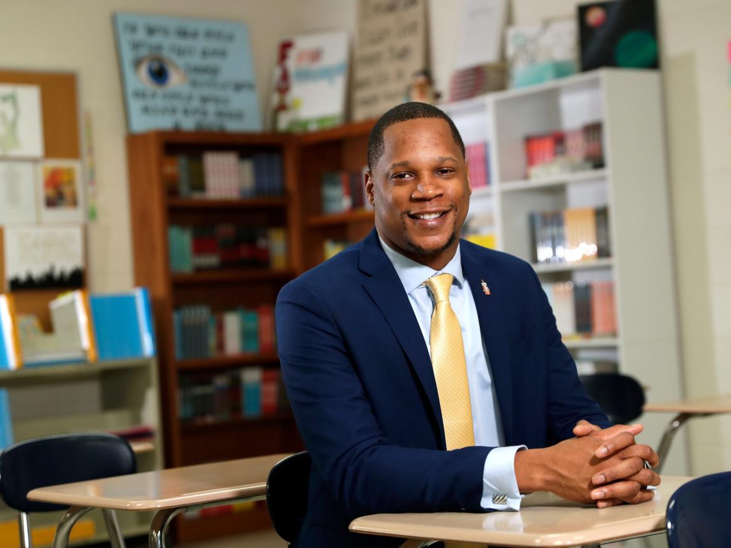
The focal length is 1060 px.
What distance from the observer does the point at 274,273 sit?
20.4ft

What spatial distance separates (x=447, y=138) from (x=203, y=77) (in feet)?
14.5

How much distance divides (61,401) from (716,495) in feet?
15.0

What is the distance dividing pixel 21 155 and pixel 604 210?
3.05 metres

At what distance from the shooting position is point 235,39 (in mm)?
6425

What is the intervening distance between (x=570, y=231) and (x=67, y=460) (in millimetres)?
2703

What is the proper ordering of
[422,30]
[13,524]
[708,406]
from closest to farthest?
1. [708,406]
2. [13,524]
3. [422,30]

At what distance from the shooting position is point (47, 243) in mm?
5682

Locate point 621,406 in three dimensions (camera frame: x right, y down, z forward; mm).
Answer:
(923, 477, 3829)

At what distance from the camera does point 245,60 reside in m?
6.42

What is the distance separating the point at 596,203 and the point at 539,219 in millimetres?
275

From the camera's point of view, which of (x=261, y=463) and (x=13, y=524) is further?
(x=13, y=524)

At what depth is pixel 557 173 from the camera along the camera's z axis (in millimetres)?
4973

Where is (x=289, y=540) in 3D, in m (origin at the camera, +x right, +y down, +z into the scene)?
(-0.16, 0.57, 2.27)

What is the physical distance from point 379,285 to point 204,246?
13.4 feet

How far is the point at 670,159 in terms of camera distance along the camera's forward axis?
4.85 meters

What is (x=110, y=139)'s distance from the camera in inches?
236

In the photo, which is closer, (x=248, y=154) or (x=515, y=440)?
(x=515, y=440)

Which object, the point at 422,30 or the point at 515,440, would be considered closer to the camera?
the point at 515,440

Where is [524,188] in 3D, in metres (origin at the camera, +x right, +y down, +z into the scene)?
(0.77, -0.41, 5.15)

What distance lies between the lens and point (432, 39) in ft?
19.8

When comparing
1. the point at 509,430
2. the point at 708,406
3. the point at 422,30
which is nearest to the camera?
the point at 509,430

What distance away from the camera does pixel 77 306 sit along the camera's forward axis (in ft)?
17.6
